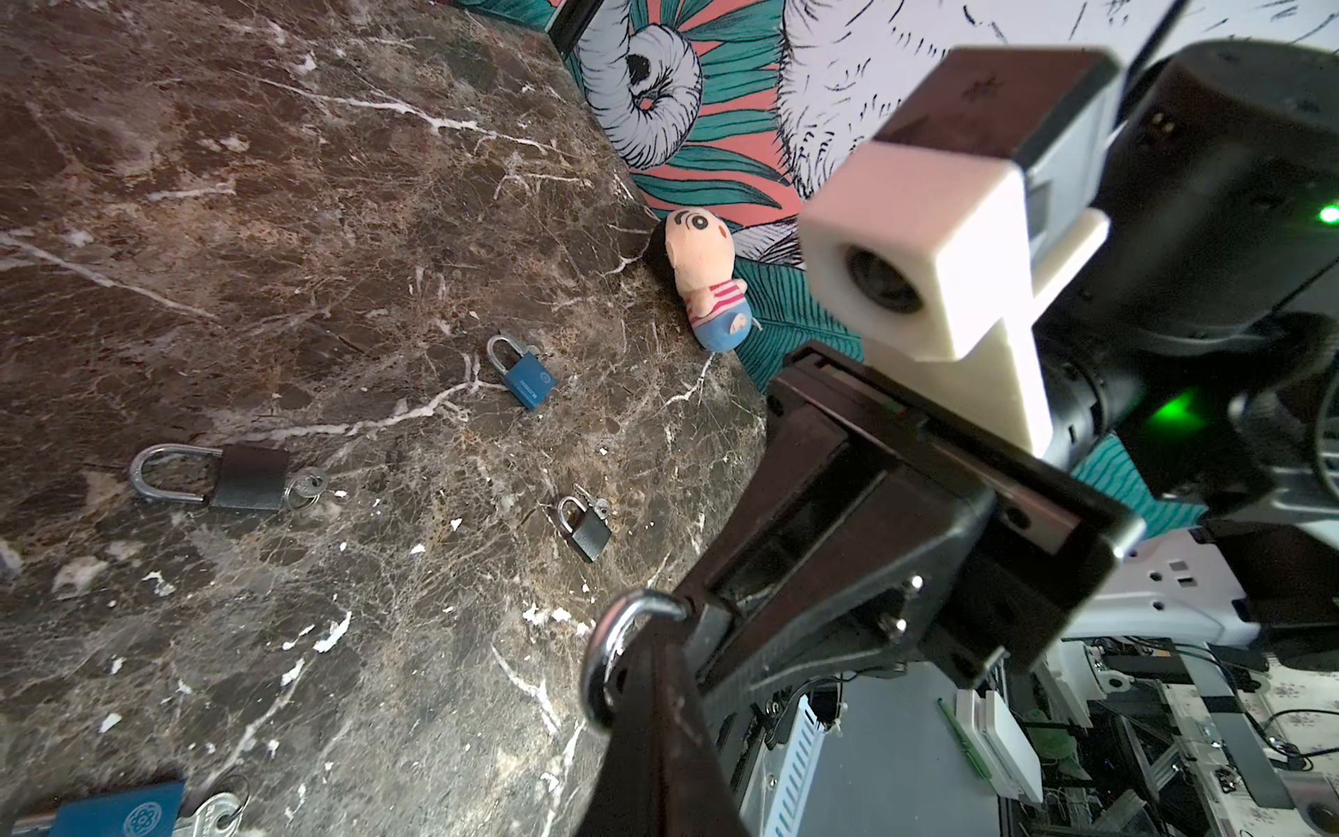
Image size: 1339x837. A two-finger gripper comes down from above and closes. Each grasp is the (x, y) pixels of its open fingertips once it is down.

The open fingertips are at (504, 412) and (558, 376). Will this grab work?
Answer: Yes

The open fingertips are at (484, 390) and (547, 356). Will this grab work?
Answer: Yes

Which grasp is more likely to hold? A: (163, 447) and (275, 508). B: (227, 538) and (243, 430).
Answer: B

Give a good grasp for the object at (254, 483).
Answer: [[201, 535], [229, 428]]

